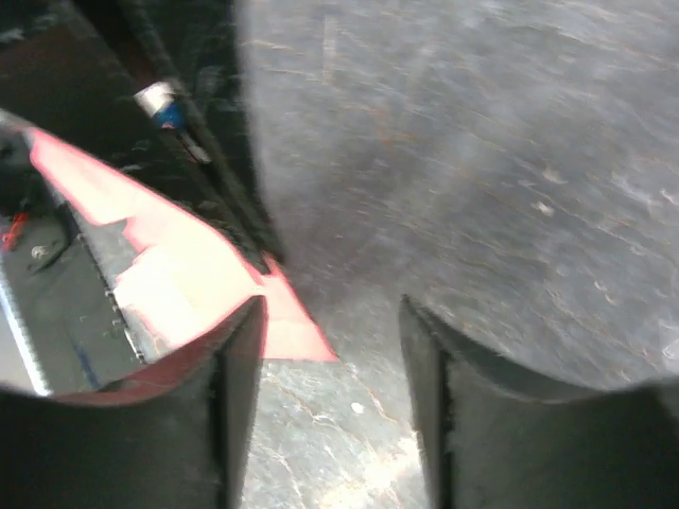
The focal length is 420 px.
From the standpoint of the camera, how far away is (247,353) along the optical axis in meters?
0.13

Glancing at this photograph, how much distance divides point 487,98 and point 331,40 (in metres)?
0.15

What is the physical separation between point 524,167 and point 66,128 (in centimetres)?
29.5

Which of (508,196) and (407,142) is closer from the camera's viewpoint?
(508,196)

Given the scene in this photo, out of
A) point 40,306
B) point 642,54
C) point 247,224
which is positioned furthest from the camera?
point 40,306

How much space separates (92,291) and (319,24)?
34.4cm

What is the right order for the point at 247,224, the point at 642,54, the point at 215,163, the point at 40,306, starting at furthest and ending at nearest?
the point at 40,306
the point at 642,54
the point at 247,224
the point at 215,163

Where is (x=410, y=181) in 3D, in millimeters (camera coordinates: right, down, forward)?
(58, -58, 331)

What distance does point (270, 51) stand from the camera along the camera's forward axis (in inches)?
15.46

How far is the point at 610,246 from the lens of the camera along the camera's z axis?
0.28 metres

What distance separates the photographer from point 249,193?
0.13 metres

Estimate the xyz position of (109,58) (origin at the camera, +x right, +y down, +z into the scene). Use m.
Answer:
(-0.044, -0.038, 0.079)

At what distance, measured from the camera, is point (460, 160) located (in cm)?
32.0

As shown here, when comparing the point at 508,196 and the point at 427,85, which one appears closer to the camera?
the point at 508,196

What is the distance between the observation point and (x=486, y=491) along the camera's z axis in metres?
0.08

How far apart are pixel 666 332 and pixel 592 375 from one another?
0.05 meters

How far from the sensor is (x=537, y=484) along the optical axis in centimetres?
6.2

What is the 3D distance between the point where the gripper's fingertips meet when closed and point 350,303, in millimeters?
185

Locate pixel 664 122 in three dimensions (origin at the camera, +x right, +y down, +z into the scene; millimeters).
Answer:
(222, -90, 279)

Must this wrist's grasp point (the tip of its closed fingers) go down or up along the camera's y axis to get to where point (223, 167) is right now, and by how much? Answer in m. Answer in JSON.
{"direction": "up", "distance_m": 0.043}

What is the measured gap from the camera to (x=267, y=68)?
1.281 ft

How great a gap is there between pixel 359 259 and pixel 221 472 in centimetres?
24.3

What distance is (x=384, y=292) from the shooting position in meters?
0.33

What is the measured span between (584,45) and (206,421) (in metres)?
0.35

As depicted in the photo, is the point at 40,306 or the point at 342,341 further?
the point at 40,306

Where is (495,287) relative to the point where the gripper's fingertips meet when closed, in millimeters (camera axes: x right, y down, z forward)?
(117, 6, 150)

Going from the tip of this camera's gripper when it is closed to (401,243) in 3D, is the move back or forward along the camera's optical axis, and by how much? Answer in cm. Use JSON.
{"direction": "forward", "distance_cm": 17.7}
